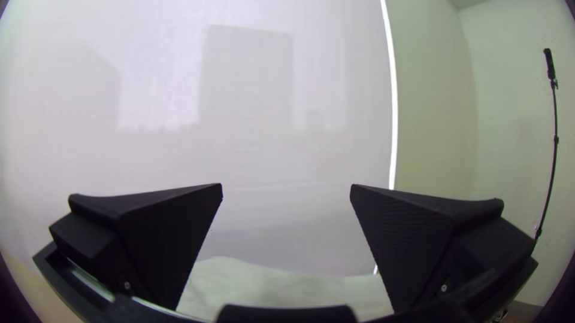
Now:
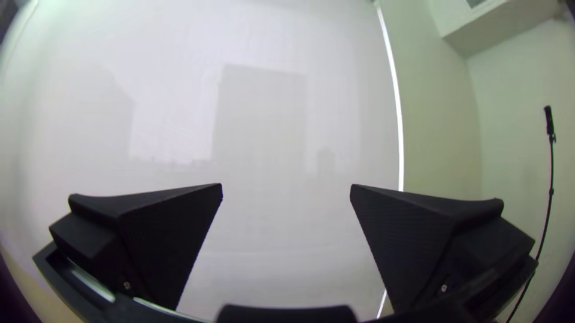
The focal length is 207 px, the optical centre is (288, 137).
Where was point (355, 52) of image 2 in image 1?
out of view
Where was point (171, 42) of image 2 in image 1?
out of view
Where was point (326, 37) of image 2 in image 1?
out of view
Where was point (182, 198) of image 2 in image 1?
on the gripper
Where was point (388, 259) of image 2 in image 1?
on the gripper
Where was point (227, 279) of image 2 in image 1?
hidden
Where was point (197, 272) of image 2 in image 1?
hidden
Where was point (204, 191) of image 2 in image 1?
on the gripper
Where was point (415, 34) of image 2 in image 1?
out of view
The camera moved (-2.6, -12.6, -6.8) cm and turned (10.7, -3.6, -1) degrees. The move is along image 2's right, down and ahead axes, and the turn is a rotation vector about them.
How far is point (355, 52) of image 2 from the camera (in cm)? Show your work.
In image 1: out of view, so can't triangulate
Estimated depth ≈ 63.2 cm
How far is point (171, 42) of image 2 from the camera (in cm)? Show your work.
In image 1: out of view, so can't triangulate
Estimated depth ≈ 44.5 cm
